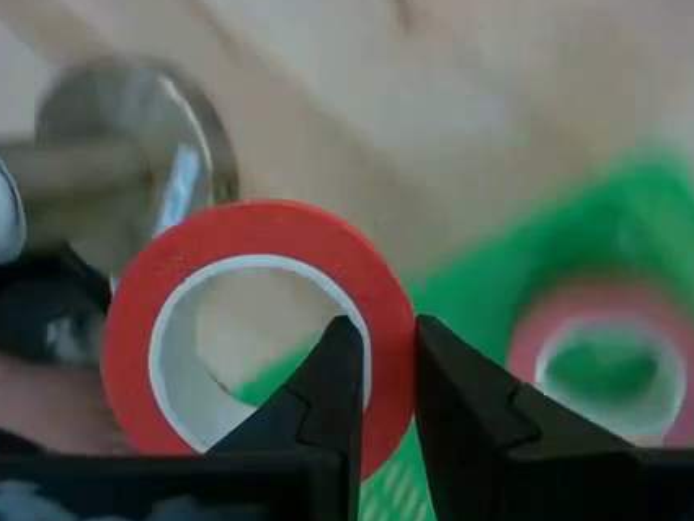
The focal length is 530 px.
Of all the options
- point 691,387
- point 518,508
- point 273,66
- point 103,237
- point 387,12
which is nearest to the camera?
point 518,508

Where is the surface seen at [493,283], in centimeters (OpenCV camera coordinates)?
(5.5, 0.9, 20.0)

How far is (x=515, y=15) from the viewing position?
170 mm

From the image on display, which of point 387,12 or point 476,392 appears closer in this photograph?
point 476,392

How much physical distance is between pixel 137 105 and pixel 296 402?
178mm

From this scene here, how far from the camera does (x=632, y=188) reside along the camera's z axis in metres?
0.17

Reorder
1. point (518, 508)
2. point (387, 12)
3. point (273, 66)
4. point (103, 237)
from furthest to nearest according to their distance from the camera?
point (103, 237) > point (273, 66) > point (387, 12) > point (518, 508)

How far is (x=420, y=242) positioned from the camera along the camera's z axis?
0.20 m

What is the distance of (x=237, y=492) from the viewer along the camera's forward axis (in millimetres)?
33

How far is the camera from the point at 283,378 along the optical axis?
0.813 feet

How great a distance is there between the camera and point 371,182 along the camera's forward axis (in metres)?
0.20

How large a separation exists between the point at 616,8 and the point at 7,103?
0.868 ft

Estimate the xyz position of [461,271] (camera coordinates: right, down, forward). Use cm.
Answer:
(4.4, 0.4, 20.3)

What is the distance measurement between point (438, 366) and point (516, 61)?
130mm

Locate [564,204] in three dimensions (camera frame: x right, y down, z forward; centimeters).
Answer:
(7.5, -1.9, 18.3)

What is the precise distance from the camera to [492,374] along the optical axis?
3.07 inches

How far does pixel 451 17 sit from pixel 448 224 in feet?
0.24

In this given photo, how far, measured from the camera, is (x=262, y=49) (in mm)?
202

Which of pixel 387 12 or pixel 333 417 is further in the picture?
pixel 387 12

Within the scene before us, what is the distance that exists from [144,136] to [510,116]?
5.53 inches

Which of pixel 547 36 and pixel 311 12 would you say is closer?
pixel 547 36

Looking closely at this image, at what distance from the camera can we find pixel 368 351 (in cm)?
10.0

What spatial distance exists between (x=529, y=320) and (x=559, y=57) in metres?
0.09
